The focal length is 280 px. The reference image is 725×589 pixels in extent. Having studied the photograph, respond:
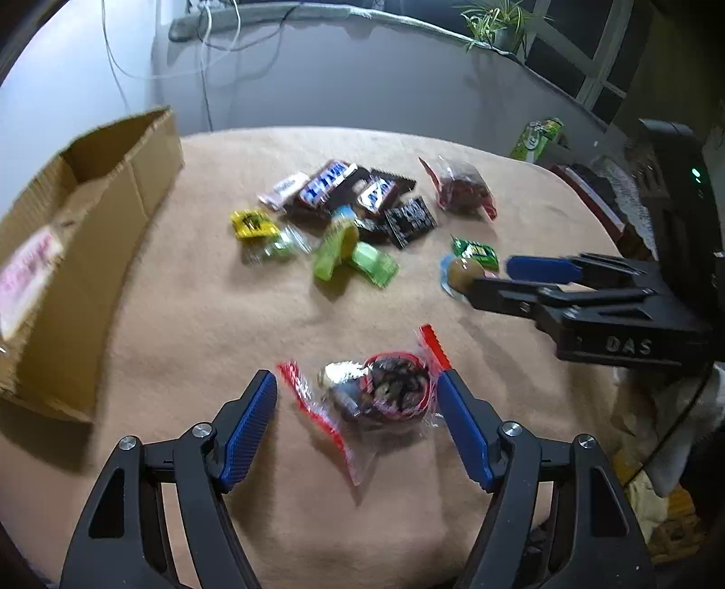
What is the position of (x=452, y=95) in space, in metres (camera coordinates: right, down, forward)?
(0.266, -0.571, 0.587)

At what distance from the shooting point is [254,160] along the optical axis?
0.734ft

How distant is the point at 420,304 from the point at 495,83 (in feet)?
2.691

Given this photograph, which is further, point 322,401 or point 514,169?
point 514,169

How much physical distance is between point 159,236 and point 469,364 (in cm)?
22.2

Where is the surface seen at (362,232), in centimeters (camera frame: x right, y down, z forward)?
(0.4, -4.6, 18.3)

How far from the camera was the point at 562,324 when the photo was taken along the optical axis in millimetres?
87

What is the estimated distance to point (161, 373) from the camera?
11.2 centimetres

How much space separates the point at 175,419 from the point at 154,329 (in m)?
0.053

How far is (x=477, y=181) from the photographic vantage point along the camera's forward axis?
21.2 cm

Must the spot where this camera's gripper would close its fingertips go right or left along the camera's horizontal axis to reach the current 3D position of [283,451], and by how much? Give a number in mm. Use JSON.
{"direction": "left", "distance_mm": 32}

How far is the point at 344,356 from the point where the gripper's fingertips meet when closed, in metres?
0.012

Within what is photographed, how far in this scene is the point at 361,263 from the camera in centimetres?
17.0

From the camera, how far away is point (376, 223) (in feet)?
0.606

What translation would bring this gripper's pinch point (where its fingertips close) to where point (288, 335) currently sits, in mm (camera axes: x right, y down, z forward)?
(-35, -17, 8)

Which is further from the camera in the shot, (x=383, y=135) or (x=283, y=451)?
(x=383, y=135)

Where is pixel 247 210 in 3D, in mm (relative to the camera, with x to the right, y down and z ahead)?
(-80, -66, 185)

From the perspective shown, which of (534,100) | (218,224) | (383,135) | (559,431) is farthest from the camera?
(534,100)

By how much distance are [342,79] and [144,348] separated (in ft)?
2.315

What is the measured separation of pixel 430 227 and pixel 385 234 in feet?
0.145

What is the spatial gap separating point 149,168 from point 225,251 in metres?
0.094

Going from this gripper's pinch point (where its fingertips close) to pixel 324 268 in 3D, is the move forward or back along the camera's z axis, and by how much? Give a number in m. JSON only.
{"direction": "forward", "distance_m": 0.023}

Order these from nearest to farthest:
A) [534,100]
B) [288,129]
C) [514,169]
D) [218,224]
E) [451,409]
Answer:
[451,409] → [218,224] → [288,129] → [514,169] → [534,100]

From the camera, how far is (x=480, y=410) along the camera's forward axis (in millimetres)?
84

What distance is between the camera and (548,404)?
0.140m

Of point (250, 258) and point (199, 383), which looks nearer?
point (199, 383)

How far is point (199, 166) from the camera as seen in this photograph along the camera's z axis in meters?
0.210
